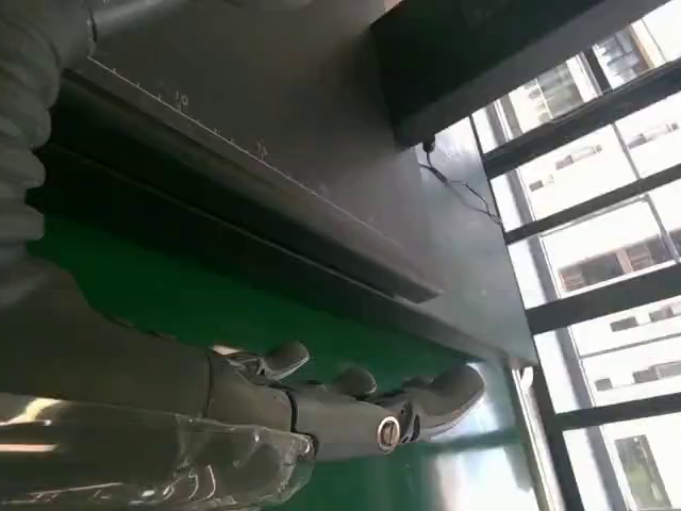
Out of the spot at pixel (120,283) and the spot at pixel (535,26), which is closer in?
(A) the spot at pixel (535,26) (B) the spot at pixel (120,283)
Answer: B
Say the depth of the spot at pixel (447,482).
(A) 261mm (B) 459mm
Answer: B
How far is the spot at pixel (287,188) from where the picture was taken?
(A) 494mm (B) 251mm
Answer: B
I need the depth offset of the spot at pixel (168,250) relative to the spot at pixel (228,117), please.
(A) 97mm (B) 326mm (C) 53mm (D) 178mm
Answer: C
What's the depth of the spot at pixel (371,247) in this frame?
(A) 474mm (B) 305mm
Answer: B
